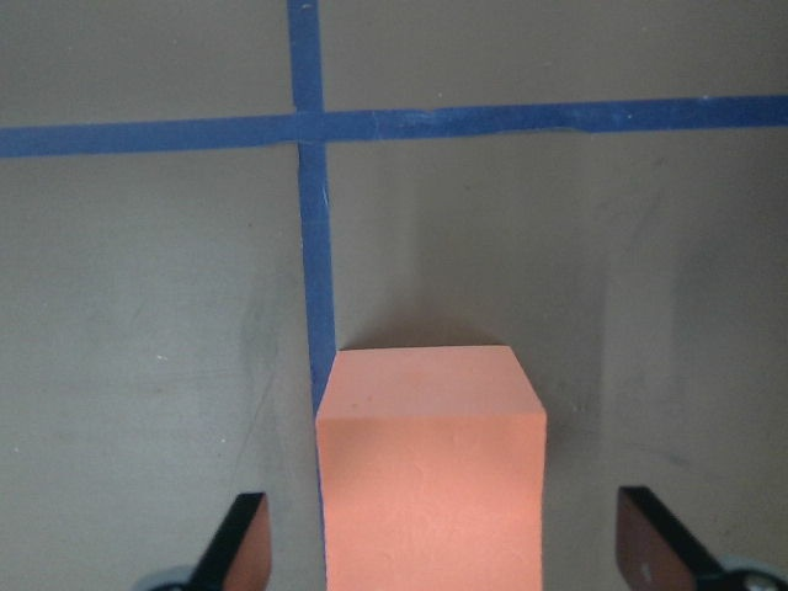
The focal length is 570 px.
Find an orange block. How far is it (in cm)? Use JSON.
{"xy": [431, 434], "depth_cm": 15.2}
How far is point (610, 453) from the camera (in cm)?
21.2
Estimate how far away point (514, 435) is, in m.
0.150
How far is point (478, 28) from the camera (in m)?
0.183
